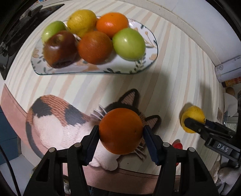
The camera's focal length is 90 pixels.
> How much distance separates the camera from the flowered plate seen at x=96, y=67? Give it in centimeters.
15.0 centimeters
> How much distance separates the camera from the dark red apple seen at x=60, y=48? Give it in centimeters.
9.9 centimeters
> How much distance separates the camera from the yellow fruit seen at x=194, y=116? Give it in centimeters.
13.0 centimeters
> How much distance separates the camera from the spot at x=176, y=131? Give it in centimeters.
17.1 centimeters
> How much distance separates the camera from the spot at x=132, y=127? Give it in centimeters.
10.3 centimeters
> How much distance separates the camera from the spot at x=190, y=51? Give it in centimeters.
20.4 centimeters
